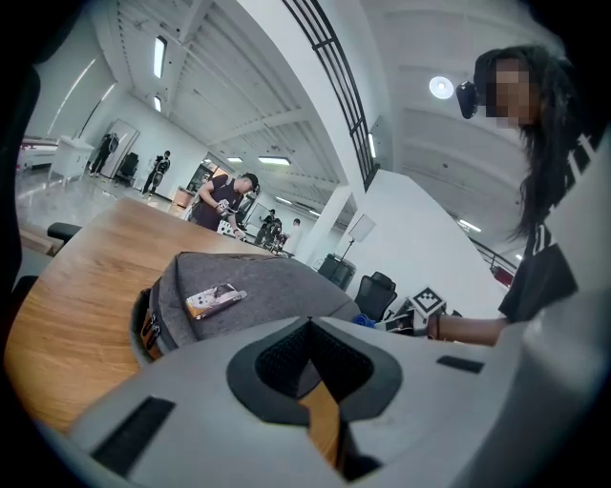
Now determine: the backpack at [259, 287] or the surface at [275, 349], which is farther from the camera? the backpack at [259, 287]
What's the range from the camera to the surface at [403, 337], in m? approximately 0.065 metres
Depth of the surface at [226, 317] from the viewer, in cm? approximately 15.5 centimetres
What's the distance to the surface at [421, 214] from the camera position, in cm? approximately 252.2 centimetres
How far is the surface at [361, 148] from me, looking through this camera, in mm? approximately 2635 millimetres
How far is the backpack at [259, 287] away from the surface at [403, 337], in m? approximately 0.204 metres
